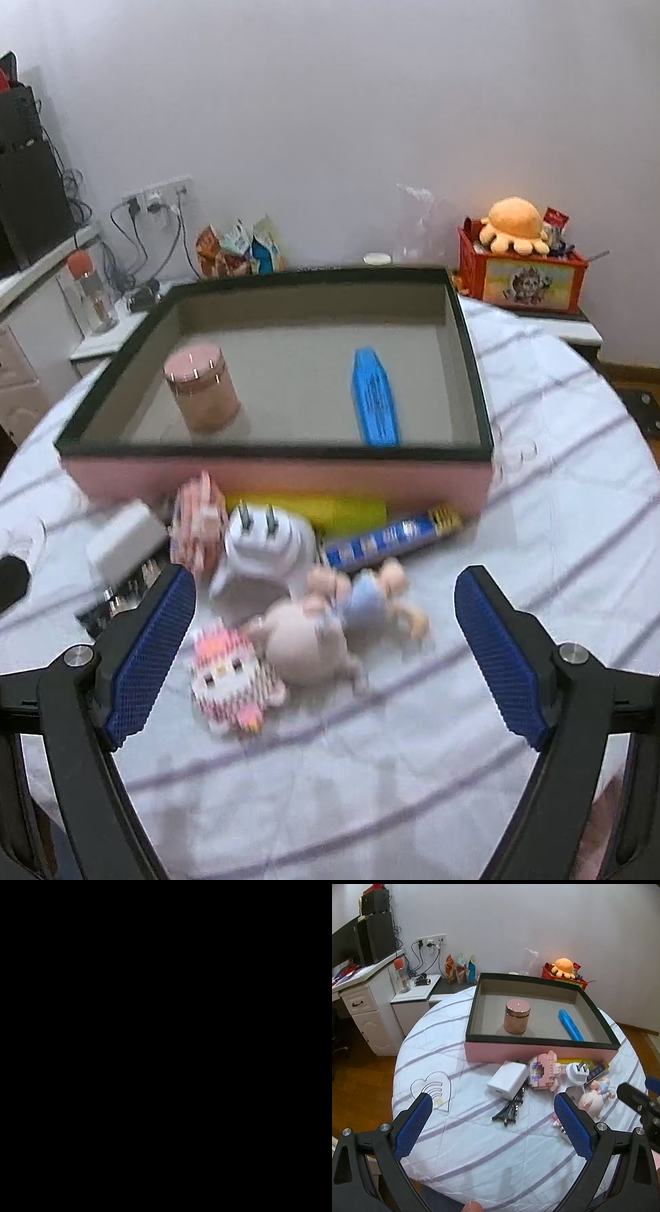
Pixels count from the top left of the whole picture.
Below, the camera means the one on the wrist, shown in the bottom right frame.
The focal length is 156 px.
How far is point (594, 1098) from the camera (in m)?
0.173
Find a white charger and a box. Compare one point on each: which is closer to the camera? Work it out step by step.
White charger: pixel (508, 1079), depth: about 20.6 cm
Box: pixel (541, 1052), depth: about 23.3 cm
Compare the depths: 20.6 < 23.3
Closer to the camera: white charger
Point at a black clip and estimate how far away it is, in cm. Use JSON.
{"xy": [511, 1110], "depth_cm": 19.5}
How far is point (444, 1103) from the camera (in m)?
0.203
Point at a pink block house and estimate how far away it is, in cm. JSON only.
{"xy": [542, 1072], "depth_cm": 22.2}
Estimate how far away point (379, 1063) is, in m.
1.081
